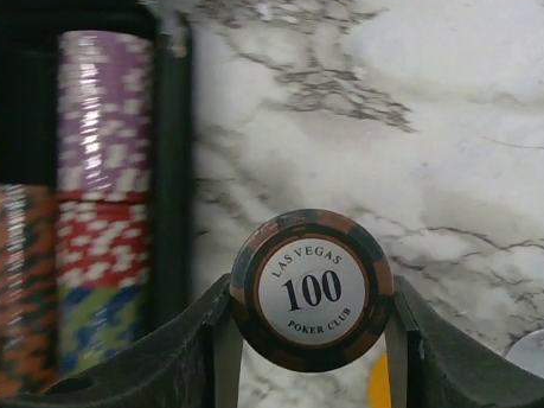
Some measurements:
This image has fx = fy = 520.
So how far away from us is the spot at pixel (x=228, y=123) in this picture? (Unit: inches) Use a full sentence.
The depth of the spot at pixel (x=228, y=123) is 10.2 inches.
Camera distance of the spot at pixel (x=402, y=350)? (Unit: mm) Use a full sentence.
The estimated depth of the spot at pixel (x=402, y=350) from the camera is 111 millimeters.
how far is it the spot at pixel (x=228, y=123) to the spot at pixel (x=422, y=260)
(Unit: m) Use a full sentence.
The real-world distance between the spot at pixel (x=228, y=123) and the spot at pixel (x=422, y=260) is approximately 0.115 meters.
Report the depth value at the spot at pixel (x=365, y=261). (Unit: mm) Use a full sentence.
In this image, the depth of the spot at pixel (x=365, y=261) is roughly 122 millimeters.
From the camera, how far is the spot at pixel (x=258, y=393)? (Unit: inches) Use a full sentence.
The estimated depth of the spot at pixel (x=258, y=393) from the camera is 10.0 inches.
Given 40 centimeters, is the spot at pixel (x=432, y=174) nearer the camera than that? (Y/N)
Y
